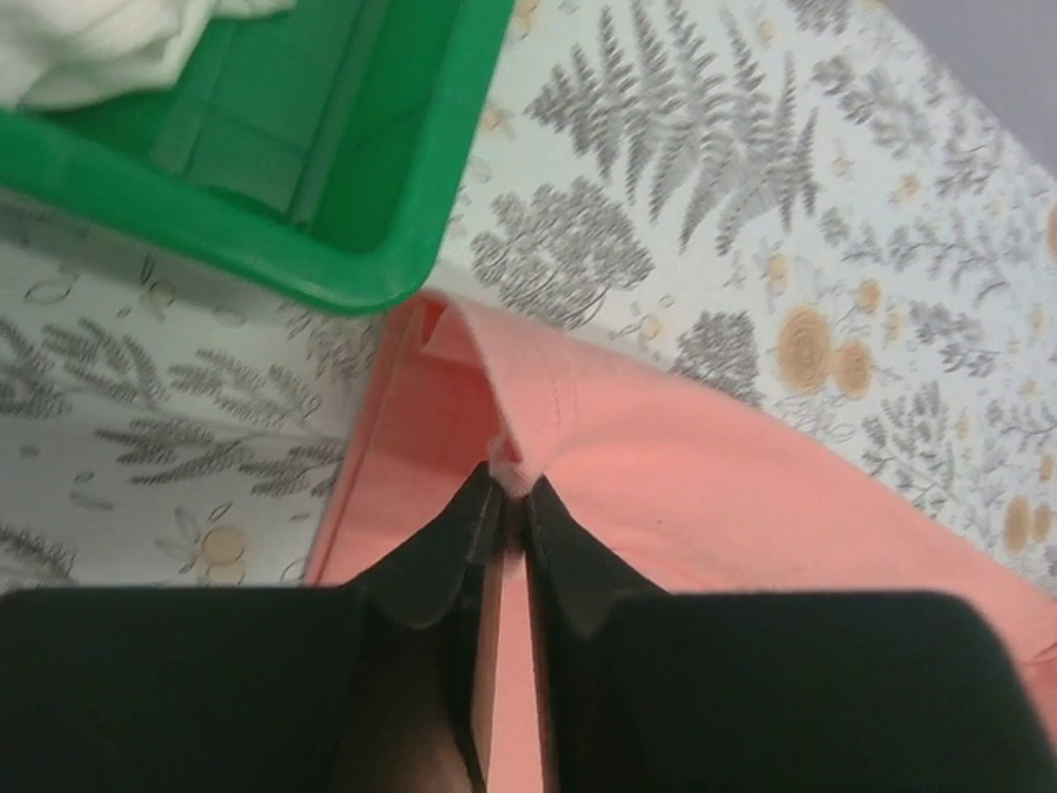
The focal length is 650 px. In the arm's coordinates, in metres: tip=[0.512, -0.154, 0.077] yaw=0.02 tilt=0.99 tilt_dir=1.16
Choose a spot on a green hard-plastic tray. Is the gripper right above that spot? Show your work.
Green hard-plastic tray: at (299, 164)
Spot straight below the gripper: (509, 480)
Gap right in the image ≈ -0.034 m
Gap up in the image ≈ 0.083 m
Image right, in the arm's axes = (cos(yaw), sin(yaw)) = (cos(0.02), sin(0.02)) = (1.000, 0.020)
Image up, in the arm's axes = (-sin(yaw), cos(yaw)) = (-0.020, 1.000)
Move = gap right × image right + gap up × image up = -0.034 × (1.000, 0.020) + 0.083 × (-0.020, 1.000) = (-0.036, 0.082) m
Goal = tip + move = (0.512, -0.154) + (-0.036, 0.082) = (0.476, -0.072) m
Length of the move = √((-0.036)² + 0.082²) = 0.090 m
Lined up (within 0.02 m)? 0.090 ≥ 0.02, so no
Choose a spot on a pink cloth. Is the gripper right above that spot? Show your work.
Pink cloth: at (717, 499)
Spot straight below the gripper: (509, 480)
Gap right in the image ≈ 0.137 m
Gap up in the image ≈ -0.024 m
Image right, in the arm's axes = (cos(yaw), sin(yaw)) = (cos(0.02), sin(0.02)) = (1.000, 0.020)
Image up, in the arm's axes = (-sin(yaw), cos(yaw)) = (-0.020, 1.000)
Move = gap right × image right + gap up × image up = 0.137 × (1.000, 0.020) + (-0.024) × (-0.020, 1.000) = (0.137, -0.021) m
Goal = tip + move = (0.512, -0.154) + (0.137, -0.021) = (0.649, -0.175) m
Length of the move = √(0.137² + (-0.021)²) = 0.139 m
Lined up (within 0.02 m)? 0.139 ≥ 0.02, so no
